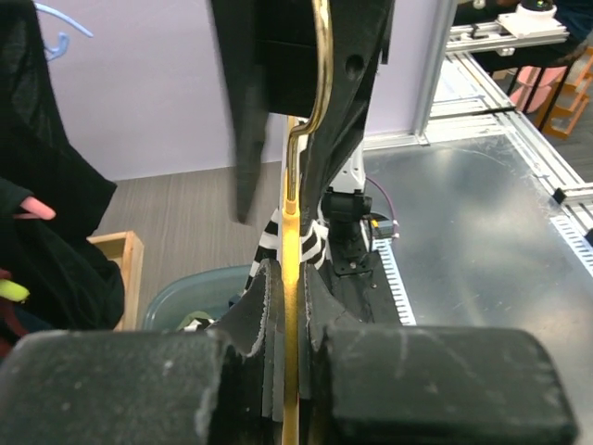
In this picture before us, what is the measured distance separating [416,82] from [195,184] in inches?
22.61

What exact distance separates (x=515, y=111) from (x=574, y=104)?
5.037 ft

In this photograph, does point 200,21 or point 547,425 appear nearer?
point 547,425

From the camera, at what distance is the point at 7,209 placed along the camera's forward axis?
0.293 metres

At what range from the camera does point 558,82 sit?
178.0cm

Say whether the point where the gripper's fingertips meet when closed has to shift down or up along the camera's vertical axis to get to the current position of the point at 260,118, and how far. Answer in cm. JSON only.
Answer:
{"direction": "up", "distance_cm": 6.9}

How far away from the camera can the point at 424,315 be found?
2.028 ft

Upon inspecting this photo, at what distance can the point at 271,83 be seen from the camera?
174 mm

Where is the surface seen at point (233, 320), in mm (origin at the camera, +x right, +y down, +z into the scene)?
(-15, 22, 85)

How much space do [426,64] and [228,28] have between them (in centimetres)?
77.8

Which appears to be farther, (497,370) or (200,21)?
(200,21)

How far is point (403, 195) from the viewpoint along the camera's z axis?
0.803 m

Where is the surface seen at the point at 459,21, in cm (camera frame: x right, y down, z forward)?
(62.8, -78.6, 139.7)

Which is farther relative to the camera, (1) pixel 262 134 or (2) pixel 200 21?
(2) pixel 200 21

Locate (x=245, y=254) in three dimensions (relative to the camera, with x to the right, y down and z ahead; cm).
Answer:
(-10.5, 6.0, 73.0)

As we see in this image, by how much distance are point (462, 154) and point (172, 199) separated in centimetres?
70.2

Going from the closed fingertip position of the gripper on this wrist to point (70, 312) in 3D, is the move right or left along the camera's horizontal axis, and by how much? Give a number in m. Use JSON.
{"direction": "left", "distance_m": 0.268}

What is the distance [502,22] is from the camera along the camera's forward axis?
4.252ft

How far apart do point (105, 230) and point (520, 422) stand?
2.899 feet

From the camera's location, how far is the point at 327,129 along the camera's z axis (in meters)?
0.166

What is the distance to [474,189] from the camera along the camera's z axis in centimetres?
80.0

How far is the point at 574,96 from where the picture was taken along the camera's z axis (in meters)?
2.058

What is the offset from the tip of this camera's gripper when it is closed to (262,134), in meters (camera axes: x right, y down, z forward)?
(-0.014, -0.062, 0.030)

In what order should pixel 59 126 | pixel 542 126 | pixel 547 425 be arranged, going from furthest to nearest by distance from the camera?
pixel 542 126 → pixel 59 126 → pixel 547 425

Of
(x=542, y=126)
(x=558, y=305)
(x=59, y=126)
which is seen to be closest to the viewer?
(x=59, y=126)

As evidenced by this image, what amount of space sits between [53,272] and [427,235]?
62.4cm

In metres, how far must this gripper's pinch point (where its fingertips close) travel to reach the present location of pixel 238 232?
0.630
